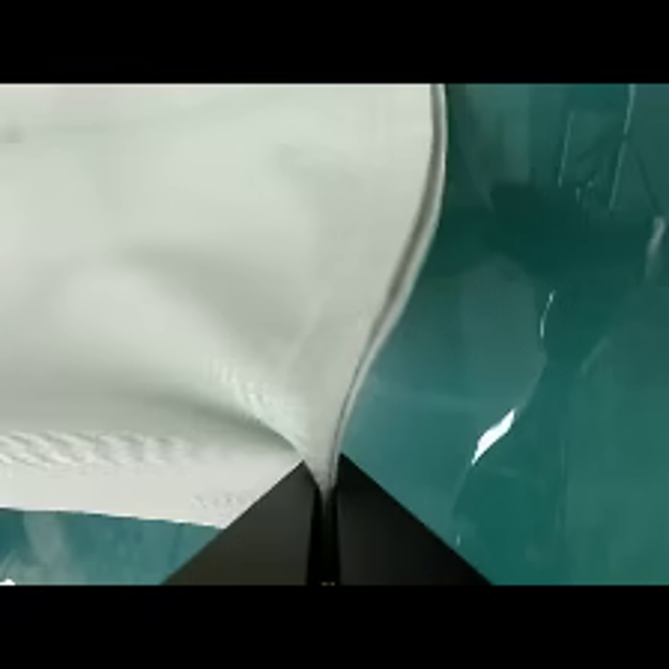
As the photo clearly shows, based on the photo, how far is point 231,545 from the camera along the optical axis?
0.116 m

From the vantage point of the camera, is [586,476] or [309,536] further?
[586,476]

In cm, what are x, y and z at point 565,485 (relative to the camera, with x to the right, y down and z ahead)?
(11.9, 4.9, 29.5)

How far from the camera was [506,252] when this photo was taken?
26.6 centimetres

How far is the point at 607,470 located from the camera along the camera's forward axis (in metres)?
0.287

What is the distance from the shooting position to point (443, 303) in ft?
0.922

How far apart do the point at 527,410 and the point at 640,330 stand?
0.054m

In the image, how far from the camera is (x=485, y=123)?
25.2 centimetres

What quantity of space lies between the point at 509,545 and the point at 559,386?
0.267ft

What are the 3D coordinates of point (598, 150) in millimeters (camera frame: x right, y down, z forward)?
(110, -79, 245)

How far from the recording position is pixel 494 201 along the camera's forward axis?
0.261m

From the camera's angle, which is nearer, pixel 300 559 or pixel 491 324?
pixel 300 559

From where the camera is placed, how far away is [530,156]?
252mm

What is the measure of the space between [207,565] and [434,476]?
0.220 m

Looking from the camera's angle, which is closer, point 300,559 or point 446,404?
point 300,559

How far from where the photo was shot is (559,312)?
269mm

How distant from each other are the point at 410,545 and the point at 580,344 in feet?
0.599

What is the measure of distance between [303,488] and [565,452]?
0.608 ft

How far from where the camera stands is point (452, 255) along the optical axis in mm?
273

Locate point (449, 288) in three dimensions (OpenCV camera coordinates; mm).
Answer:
(65, -34, 278)

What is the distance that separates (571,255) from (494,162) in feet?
0.150
